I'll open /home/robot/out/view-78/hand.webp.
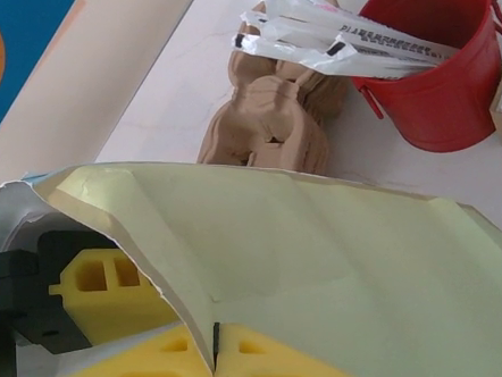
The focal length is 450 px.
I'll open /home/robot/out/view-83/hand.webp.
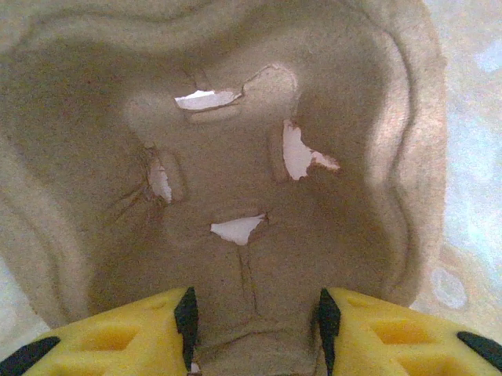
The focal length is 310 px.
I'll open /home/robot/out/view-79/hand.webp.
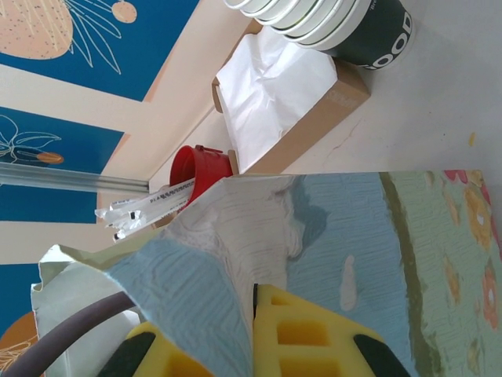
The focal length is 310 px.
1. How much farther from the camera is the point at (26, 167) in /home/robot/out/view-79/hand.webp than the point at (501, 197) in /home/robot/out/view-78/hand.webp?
44.8 cm
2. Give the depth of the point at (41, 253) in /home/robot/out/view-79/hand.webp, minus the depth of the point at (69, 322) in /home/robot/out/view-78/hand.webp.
63.8 cm
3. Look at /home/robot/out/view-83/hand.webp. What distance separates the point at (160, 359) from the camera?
6.6 cm
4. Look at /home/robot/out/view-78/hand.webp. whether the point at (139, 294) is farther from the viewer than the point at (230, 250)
yes
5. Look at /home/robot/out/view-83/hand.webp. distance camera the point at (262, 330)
9.7 cm
